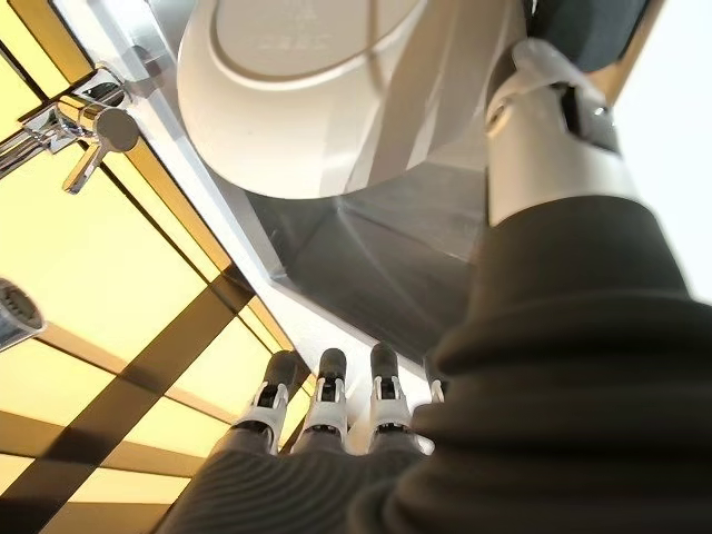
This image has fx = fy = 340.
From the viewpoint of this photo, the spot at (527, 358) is 0.05 meters away.
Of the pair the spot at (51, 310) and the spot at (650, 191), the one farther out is the spot at (51, 310).
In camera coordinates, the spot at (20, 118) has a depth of 0.35 meters.
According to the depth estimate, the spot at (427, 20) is 0.14 meters from the camera.
